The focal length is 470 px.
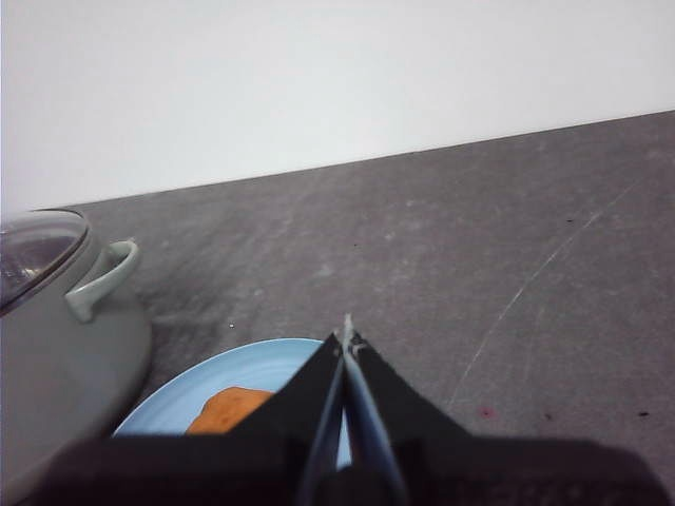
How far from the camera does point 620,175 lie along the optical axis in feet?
1.754

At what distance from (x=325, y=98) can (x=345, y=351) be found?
0.694 meters

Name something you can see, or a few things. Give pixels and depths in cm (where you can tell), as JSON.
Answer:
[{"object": "plate", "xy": [228, 380]}, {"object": "potato", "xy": [228, 410], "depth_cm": 28.0}]

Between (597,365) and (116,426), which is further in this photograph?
(116,426)

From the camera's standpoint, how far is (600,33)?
634mm

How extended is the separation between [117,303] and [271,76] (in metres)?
0.504

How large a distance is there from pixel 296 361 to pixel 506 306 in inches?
6.89

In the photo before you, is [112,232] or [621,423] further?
[112,232]

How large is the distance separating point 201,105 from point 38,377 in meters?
0.594

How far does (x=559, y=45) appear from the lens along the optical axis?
652 millimetres

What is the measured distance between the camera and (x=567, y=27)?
639mm

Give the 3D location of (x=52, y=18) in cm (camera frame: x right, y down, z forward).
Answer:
(-47.0, -37.4, 76.0)

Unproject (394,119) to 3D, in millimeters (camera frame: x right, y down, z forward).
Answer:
(77, -208, 750)

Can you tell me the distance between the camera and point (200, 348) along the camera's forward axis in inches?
17.17

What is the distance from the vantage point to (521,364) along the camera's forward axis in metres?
0.332

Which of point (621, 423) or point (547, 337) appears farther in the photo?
point (547, 337)

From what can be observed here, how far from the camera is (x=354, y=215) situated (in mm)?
608

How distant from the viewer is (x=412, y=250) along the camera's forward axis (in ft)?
1.638
